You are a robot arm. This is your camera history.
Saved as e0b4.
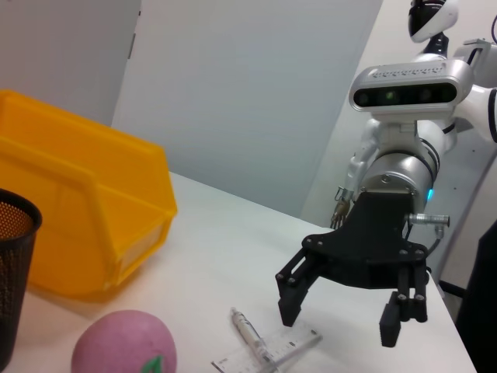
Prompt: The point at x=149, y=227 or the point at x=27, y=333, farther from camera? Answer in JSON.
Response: {"estimate": "point at x=149, y=227"}

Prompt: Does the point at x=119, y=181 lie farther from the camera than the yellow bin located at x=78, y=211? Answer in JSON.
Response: {"estimate": true}

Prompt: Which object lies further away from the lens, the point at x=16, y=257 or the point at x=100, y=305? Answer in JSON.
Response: {"estimate": "point at x=100, y=305"}

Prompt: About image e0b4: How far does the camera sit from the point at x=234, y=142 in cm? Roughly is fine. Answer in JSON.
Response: {"estimate_cm": 88}

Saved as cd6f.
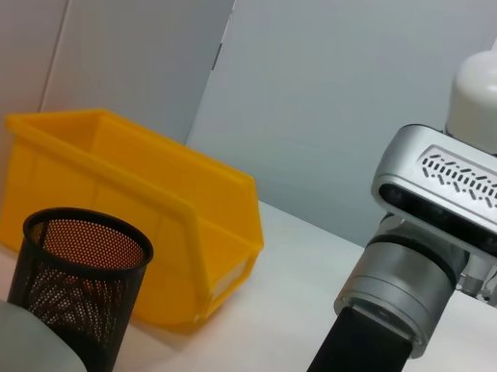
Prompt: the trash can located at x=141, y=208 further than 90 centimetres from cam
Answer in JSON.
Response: {"estimate": false}

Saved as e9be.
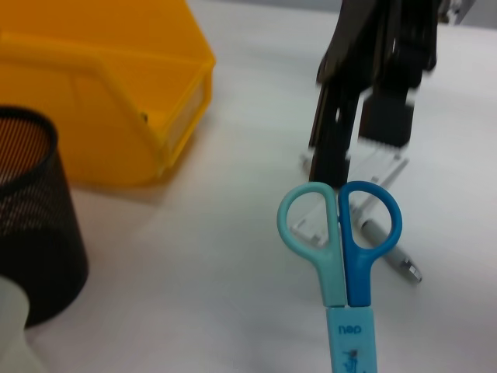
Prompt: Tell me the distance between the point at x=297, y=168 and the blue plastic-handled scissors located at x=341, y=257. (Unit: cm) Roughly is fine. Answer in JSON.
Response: {"estimate_cm": 21}

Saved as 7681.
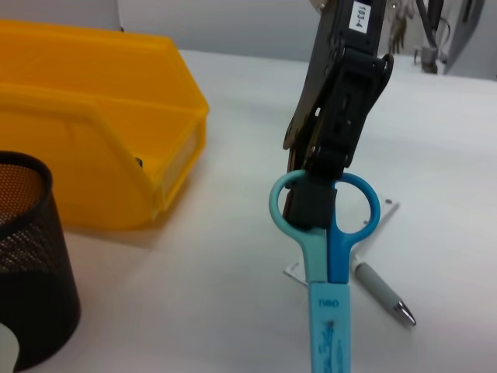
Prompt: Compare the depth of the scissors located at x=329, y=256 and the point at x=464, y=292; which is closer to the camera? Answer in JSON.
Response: {"estimate": "scissors located at x=329, y=256"}

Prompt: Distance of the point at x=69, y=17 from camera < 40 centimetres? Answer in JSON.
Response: {"estimate": false}

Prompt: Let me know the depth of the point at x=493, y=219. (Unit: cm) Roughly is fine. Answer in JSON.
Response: {"estimate_cm": 42}

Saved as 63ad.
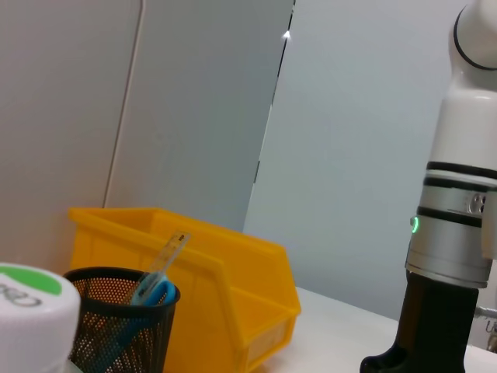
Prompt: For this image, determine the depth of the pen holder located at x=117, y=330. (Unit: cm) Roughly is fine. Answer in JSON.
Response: {"estimate_cm": 30}

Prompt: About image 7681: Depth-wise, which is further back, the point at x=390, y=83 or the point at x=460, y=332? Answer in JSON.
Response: {"estimate": "point at x=390, y=83"}

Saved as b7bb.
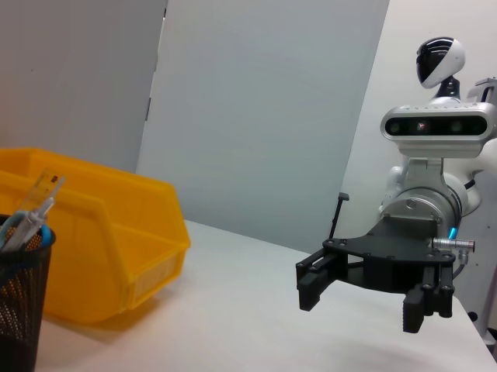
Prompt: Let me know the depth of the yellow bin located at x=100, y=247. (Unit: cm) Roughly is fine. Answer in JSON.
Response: {"estimate_cm": 40}

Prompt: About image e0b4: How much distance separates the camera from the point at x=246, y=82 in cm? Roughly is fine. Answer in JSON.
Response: {"estimate_cm": 85}

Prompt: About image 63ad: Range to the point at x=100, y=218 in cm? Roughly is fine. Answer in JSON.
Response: {"estimate_cm": 51}

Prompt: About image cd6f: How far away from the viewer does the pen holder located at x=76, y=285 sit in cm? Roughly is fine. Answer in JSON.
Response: {"estimate_cm": 35}

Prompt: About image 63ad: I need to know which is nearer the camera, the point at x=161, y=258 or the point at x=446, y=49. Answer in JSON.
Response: {"estimate": "point at x=161, y=258"}

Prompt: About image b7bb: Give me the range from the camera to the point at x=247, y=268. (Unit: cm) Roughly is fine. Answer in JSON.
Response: {"estimate_cm": 67}

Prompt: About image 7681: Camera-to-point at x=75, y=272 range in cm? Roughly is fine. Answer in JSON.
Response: {"estimate_cm": 35}

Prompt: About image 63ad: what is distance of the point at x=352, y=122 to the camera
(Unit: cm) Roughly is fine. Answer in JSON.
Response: {"estimate_cm": 88}

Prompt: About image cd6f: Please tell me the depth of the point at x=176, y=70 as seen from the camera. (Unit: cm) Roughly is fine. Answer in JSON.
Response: {"estimate_cm": 81}

